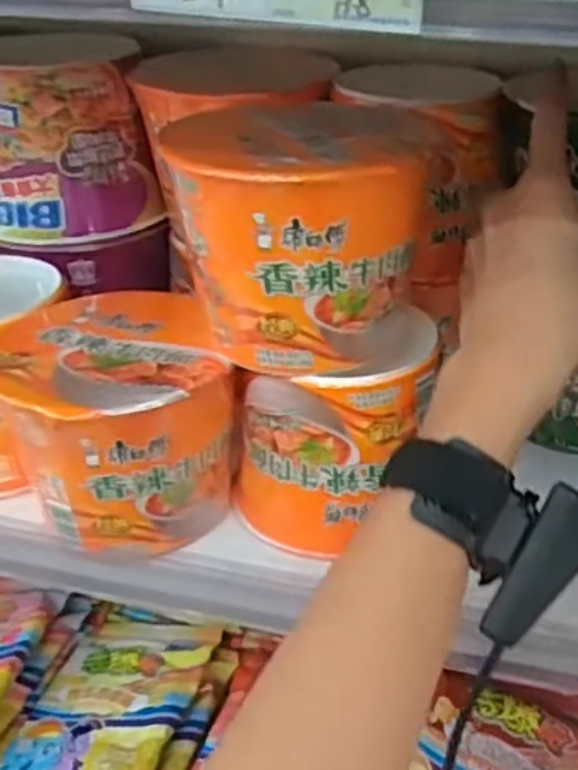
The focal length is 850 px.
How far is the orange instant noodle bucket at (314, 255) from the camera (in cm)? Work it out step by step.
Edge pixels: (156, 147), (439, 147)
Physical size ≈ 14.2 cm
Size in the image = 439 - 156 = 283 px
Distance = focal length · physical size / size in the image = 850 · 14.2 / 283 = 42.7 cm
